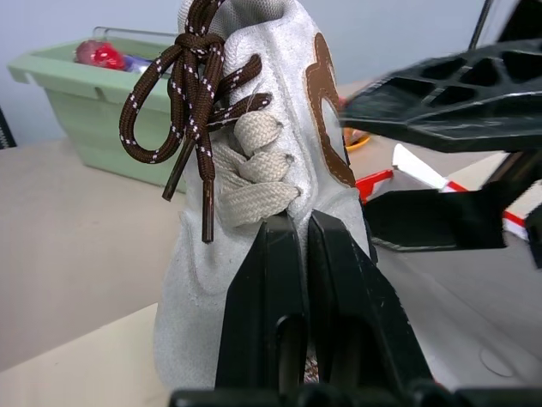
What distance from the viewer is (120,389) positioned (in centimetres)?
22.2

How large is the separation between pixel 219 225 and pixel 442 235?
10.0 centimetres

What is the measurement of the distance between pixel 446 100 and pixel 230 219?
69 millimetres

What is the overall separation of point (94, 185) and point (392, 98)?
0.413 metres

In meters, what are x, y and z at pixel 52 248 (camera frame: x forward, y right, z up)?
(0.330, -0.215, -0.045)

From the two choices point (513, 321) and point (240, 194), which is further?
point (513, 321)

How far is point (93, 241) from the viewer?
1.117 feet

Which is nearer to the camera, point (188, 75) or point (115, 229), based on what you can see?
point (188, 75)

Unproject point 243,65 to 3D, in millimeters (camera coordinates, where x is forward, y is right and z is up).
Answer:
(110, -9, 45)

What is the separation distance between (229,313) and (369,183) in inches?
10.95

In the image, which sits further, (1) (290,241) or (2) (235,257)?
(2) (235,257)

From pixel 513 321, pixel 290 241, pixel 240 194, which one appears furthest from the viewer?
pixel 513 321

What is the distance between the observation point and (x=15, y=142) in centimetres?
61.8

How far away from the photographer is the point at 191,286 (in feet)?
0.372

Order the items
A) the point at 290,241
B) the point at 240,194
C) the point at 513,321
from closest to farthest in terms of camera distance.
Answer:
the point at 290,241 → the point at 240,194 → the point at 513,321

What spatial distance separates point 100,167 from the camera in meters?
0.442

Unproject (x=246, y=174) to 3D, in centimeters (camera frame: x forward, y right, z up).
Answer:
(10.5, -0.8, 0.9)

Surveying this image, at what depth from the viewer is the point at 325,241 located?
0.077 m

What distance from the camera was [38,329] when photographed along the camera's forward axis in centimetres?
25.8

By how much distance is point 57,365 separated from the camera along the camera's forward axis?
233 mm

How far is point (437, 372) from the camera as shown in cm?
23.6

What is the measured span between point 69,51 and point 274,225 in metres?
0.422

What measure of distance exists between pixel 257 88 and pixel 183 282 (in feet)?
0.229
